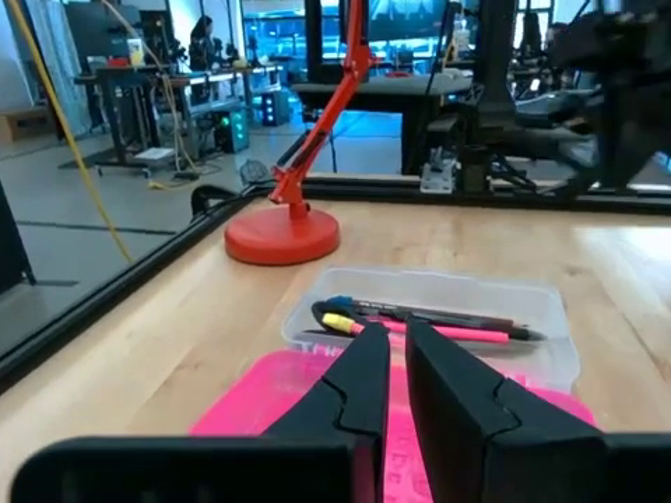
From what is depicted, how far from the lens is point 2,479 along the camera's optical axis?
0.912 ft

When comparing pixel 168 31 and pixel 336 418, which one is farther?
pixel 168 31

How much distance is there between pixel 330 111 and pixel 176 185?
3708 millimetres

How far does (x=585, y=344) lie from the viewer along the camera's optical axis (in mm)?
384

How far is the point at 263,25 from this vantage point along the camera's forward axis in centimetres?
455.9

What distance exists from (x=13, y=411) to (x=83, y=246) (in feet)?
9.52

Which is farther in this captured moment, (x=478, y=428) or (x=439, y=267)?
(x=439, y=267)

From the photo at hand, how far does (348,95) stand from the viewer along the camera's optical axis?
626mm

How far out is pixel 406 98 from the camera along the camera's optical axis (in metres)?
1.15

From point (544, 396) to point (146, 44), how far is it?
184.34 inches

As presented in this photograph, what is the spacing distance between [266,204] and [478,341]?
45.3 cm

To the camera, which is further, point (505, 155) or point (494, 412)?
point (505, 155)

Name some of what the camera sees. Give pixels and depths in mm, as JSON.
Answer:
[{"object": "yellow pencil", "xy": [345, 324], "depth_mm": 377}, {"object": "pink pen", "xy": [467, 331], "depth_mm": 387}]

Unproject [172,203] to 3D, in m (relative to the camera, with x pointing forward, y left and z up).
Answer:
(3.561, 1.262, 0.374)

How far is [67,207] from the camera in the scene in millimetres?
3589

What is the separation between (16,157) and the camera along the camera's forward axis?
4.95m

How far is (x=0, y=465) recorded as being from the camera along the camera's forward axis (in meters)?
0.29

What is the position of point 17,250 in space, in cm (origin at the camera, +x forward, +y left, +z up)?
(248.7, 172.0, 0.3)
